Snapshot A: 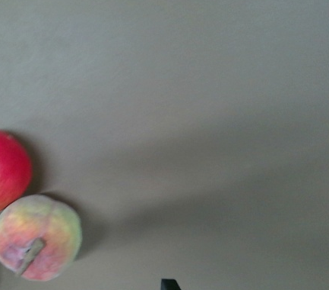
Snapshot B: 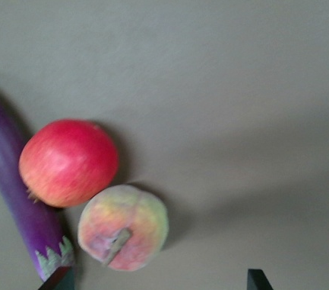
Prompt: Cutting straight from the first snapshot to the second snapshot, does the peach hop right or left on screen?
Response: Right

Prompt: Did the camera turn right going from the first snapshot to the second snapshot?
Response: No

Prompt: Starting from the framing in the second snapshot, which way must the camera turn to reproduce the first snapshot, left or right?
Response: Right

